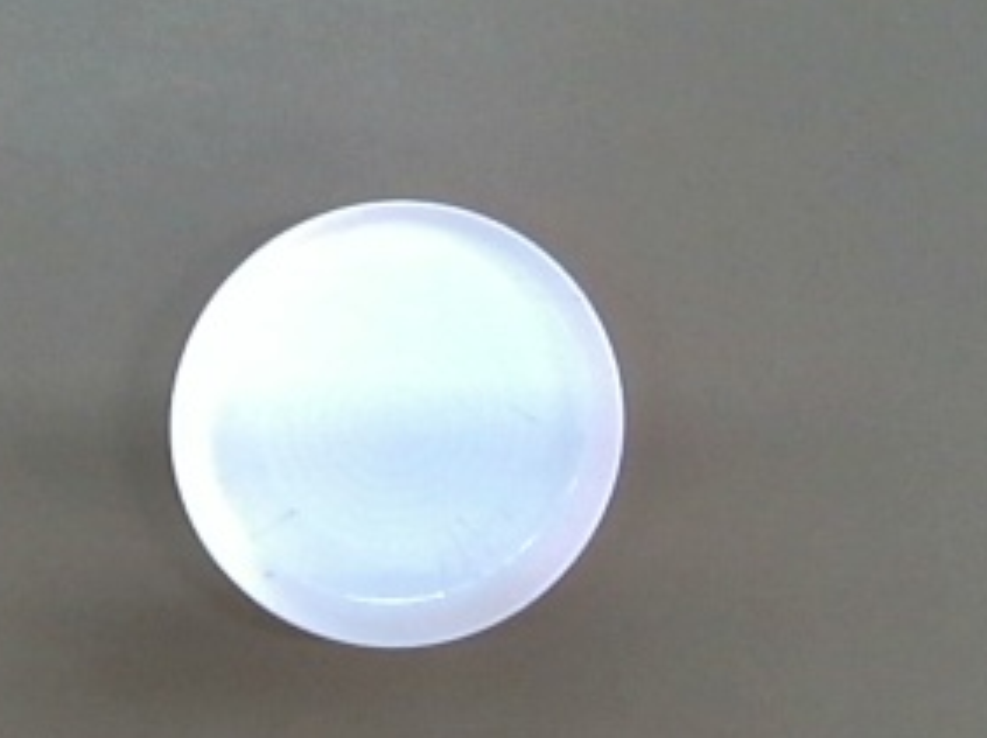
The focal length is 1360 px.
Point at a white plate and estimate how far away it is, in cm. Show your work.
Position in the image: (397, 431)
Edge pixels: (173, 423), (621, 423)
Size in the image = 621 - 173 = 448 px
Real size: about 18.3 cm
Depth = focal length * real size / size in the image = 1360 * 18.3 / 448 = 55.6 cm
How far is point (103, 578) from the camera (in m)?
0.577
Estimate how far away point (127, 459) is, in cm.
57.0
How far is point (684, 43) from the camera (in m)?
0.552
